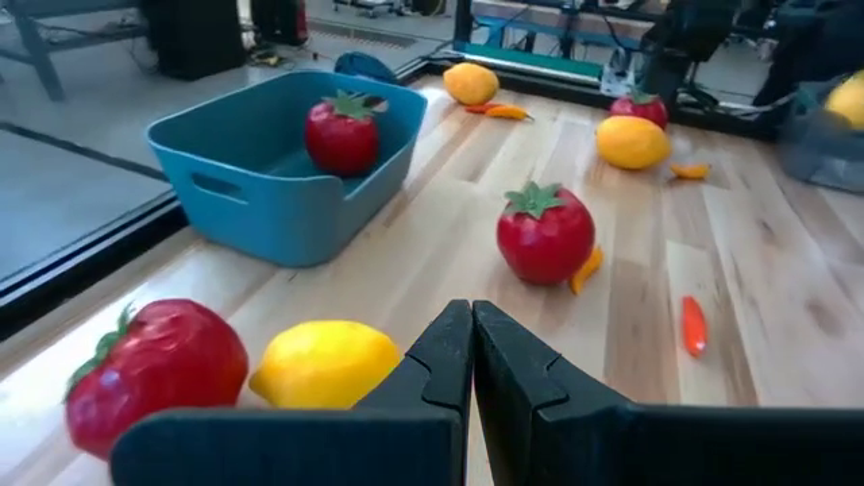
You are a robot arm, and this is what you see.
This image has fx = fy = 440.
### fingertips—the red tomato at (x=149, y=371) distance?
about 13.5 centimetres

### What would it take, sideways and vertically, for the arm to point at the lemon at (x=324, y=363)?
6.0 centimetres to the left / 6.1 centimetres down

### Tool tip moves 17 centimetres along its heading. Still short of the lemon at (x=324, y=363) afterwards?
no

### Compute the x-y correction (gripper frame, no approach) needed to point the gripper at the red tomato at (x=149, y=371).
11.9 centimetres to the left / 4.6 centimetres down

